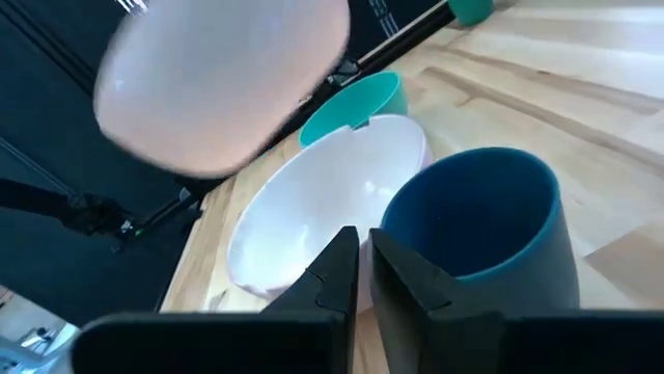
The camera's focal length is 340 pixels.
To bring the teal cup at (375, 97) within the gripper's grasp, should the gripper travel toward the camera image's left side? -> no
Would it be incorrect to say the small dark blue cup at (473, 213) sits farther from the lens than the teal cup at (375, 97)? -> yes
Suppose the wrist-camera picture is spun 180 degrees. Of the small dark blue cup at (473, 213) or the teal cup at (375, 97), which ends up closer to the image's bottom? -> the teal cup
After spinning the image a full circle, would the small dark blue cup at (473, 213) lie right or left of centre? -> right
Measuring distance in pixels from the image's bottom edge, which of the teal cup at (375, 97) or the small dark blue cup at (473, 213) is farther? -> the teal cup
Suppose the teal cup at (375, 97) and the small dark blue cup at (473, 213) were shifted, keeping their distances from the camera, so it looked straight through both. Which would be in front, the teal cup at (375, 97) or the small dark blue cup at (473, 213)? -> the small dark blue cup
